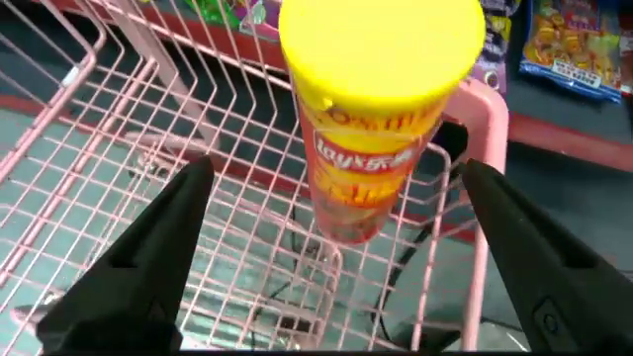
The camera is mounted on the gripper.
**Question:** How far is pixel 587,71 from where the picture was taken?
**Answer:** 46.5 centimeters.

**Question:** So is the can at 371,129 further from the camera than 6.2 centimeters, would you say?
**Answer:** Yes.

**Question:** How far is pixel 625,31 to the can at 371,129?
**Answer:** 64.8 centimeters.

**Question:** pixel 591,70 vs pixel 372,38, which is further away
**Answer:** Pixel 591,70.

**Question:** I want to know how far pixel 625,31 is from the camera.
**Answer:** 50.3 centimeters.

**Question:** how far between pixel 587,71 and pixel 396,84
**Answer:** 54.0 centimeters.

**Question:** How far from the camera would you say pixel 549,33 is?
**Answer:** 48.2 centimeters.

